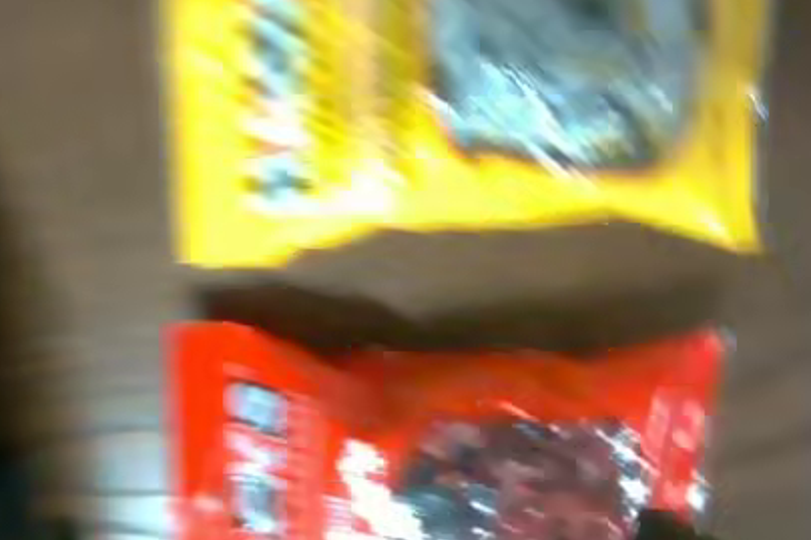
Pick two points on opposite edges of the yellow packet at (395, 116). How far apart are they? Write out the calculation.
True size: about 16.6 cm
Edge pixels: (173, 116), (759, 116)
Apparent size = 759 - 173 = 586 px
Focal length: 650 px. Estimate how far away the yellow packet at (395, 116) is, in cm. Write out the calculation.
Distance = focal length * true size / apparent size = 650 * 16.6 / 586 = 18.4 cm
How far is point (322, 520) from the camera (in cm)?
19.8
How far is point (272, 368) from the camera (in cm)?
20.1
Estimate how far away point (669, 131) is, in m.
0.177
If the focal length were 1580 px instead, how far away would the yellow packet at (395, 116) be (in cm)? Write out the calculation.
Distance = focal length * true size / apparent size = 1580 * 16.6 / 586 = 44.8 cm
